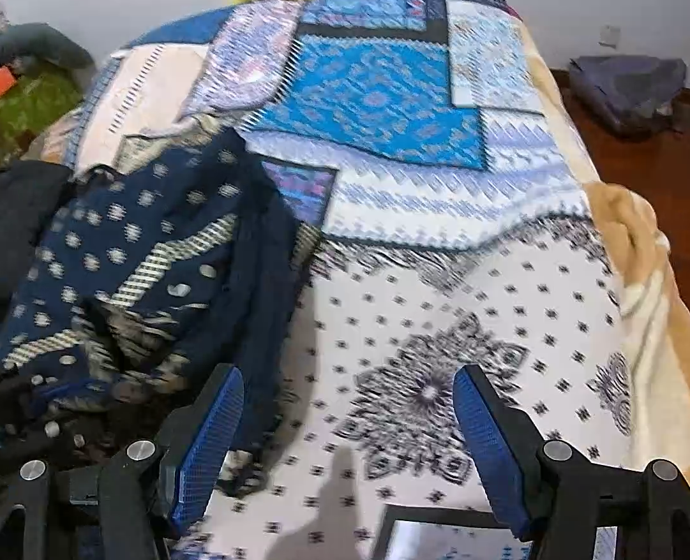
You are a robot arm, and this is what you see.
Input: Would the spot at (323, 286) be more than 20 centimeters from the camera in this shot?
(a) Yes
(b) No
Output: (a) Yes
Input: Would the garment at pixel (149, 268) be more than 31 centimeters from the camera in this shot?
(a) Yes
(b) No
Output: (b) No
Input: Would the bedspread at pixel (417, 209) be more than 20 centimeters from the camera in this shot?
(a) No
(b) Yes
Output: (b) Yes
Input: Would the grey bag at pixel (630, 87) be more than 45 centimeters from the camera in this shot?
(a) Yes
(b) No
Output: (a) Yes
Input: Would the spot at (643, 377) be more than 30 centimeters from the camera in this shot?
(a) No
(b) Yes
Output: (a) No
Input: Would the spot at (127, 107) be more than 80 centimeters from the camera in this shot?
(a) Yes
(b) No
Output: (b) No
